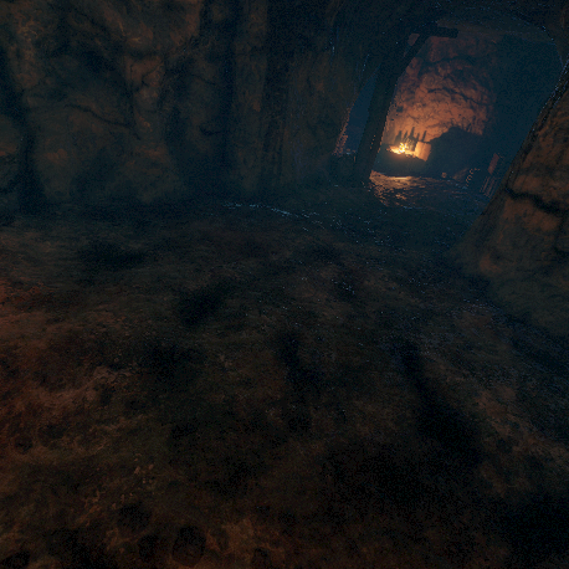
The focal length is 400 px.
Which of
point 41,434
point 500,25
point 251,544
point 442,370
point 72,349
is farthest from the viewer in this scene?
point 500,25

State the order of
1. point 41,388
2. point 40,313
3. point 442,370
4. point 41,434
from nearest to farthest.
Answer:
point 41,434 < point 41,388 < point 40,313 < point 442,370

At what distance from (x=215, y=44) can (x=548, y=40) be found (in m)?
9.56

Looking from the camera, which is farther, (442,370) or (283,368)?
(442,370)

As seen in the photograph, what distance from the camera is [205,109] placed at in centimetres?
936

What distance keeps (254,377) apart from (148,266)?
9.06 feet

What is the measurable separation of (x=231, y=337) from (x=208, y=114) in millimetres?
6818

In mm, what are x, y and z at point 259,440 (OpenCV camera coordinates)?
(-221, 1319, 3281)

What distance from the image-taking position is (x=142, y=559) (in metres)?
2.39

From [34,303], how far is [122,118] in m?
5.01

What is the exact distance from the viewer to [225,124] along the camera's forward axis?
9796 mm

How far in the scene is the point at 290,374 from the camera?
13.7 ft

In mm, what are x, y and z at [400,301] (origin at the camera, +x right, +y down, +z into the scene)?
(1779, 278, 6276)

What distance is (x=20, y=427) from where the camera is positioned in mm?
3067

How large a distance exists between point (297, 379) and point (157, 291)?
2215 mm

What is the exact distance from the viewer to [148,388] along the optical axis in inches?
140

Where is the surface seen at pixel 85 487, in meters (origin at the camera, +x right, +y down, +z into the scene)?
(-1.44, 1.47, 2.72)

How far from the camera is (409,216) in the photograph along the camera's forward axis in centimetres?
1026

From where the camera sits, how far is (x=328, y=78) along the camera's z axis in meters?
10.1

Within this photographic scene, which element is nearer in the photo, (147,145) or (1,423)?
(1,423)

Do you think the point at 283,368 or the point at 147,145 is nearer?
the point at 283,368

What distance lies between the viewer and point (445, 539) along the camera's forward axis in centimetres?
301

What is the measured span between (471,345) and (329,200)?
20.4 feet
